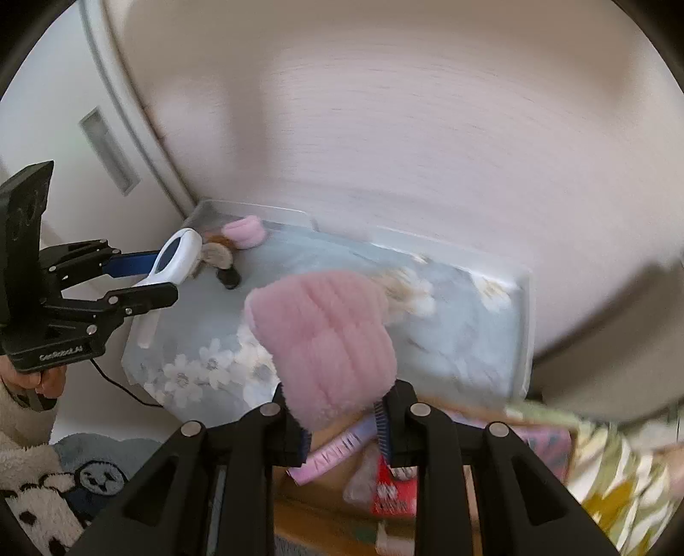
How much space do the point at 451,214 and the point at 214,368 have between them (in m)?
0.395

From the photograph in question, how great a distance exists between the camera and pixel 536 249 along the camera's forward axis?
31.4 centimetres

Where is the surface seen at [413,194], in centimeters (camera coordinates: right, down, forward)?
(9.5, -12.3, 32.3)

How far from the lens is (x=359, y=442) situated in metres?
0.247

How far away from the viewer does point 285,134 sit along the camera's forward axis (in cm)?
29.1

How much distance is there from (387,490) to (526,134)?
1.355 feet

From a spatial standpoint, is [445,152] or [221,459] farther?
[445,152]

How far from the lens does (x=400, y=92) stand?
0.211 m

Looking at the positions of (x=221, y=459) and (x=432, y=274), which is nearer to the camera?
(x=221, y=459)

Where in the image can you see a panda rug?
(64,483)

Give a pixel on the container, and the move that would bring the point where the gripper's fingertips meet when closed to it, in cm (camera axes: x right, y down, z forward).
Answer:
(524, 325), offset (25.4, 1.6, 17.1)

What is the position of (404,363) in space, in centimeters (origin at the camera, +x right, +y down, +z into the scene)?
(7.7, 9.3, 30.9)

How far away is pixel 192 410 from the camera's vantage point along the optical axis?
300 millimetres

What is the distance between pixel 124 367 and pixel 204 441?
46.1 cm

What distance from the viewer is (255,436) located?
0.064 m

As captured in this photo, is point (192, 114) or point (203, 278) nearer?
point (192, 114)

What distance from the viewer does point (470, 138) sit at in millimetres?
230

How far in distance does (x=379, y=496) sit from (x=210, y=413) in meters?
0.241

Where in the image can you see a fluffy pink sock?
[329, 338]

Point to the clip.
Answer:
(178,257)

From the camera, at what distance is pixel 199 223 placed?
1.584 ft
